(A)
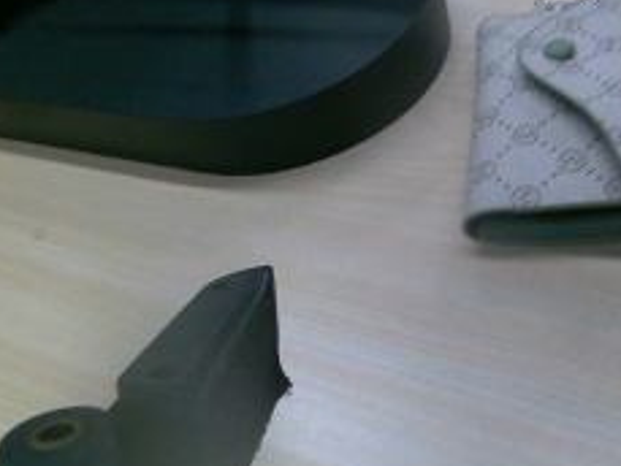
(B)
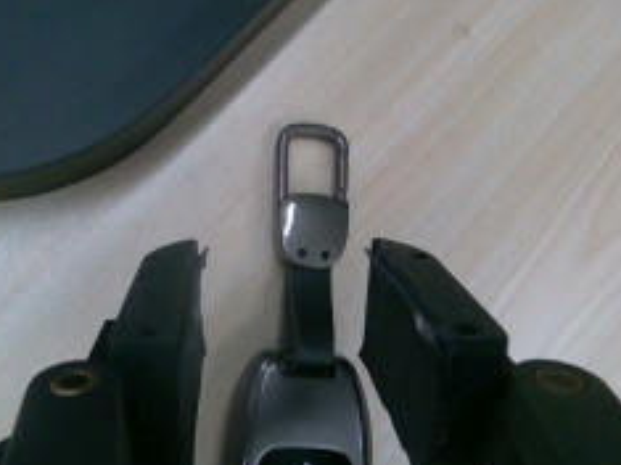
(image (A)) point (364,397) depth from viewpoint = 16.6 centimetres
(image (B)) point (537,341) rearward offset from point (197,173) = 2.6 centimetres
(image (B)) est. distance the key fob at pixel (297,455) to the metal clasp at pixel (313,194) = 7.1 centimetres
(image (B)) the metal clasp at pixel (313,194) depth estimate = 16.5 centimetres
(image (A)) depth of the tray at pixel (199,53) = 31.2 centimetres
